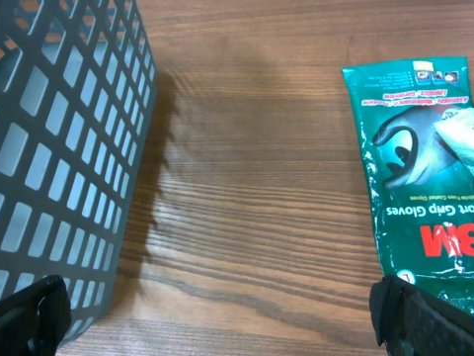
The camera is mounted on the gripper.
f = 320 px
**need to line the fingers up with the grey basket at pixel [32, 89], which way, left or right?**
left

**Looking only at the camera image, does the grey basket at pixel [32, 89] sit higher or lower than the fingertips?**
higher

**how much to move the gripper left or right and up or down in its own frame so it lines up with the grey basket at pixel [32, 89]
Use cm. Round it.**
11 left; 4 up

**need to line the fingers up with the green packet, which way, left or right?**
right

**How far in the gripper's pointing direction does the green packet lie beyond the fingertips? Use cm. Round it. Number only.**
17

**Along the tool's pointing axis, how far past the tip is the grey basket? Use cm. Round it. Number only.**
11

